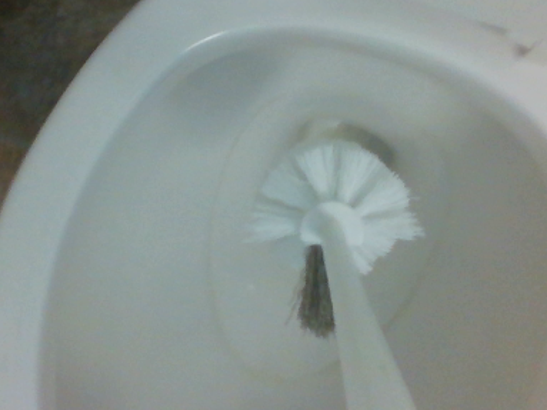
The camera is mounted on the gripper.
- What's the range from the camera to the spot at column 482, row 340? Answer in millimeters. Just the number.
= 546
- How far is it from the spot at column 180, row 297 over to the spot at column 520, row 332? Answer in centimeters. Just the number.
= 22.3
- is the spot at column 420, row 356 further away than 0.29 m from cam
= yes
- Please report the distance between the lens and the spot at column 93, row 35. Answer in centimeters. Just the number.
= 80.6
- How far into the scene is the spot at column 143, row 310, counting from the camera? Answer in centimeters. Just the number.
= 58.1
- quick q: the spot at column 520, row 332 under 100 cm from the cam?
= yes
